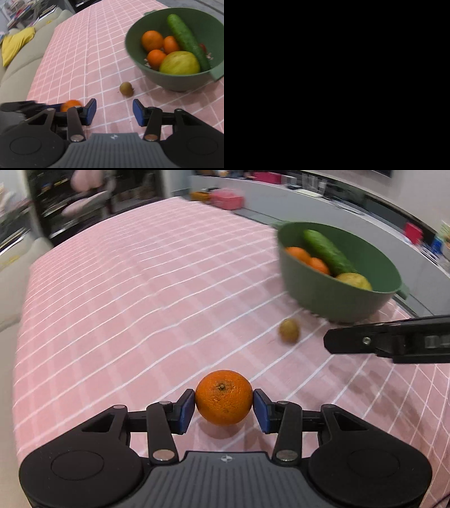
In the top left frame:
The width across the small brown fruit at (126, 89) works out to 2.4 centimetres.
